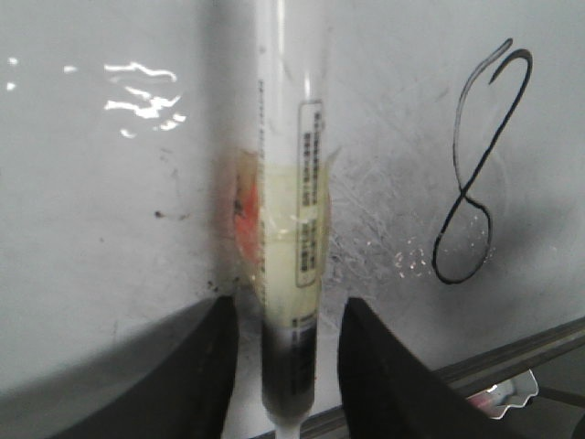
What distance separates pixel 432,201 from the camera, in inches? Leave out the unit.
6.8

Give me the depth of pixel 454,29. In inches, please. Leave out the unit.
6.0

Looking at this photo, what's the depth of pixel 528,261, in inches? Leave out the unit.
9.2

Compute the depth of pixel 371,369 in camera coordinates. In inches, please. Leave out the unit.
3.2

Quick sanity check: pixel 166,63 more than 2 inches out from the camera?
yes

